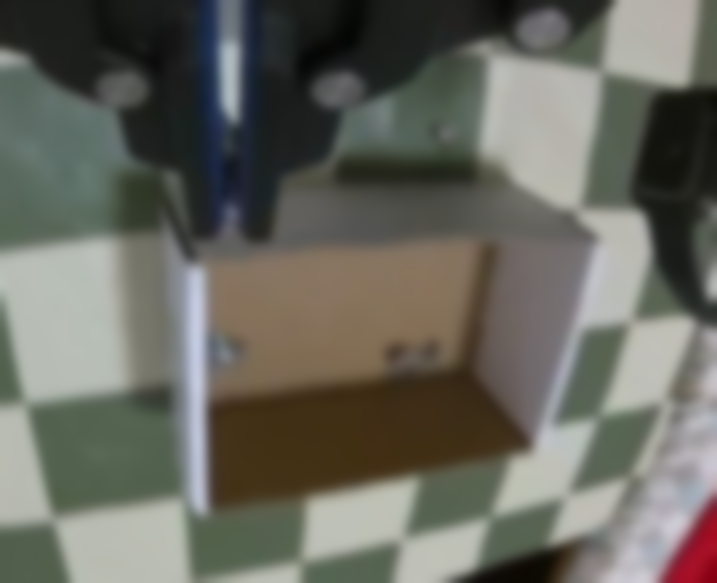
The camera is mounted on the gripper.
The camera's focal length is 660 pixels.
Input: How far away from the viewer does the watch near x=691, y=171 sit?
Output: About 16.6 cm.
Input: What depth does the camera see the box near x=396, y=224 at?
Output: About 25.3 cm.
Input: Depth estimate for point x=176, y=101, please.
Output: About 8.1 cm.
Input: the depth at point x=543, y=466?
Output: About 45.7 cm.
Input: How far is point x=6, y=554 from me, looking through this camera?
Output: About 31.3 cm.
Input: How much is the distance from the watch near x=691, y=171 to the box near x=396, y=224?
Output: About 11.8 cm.
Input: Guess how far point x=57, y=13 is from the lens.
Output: About 6.2 cm.
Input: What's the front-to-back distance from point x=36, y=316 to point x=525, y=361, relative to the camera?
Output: About 6.5 cm.
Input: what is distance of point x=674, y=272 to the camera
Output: About 16.9 cm.
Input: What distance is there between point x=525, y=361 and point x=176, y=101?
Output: About 27.6 cm.
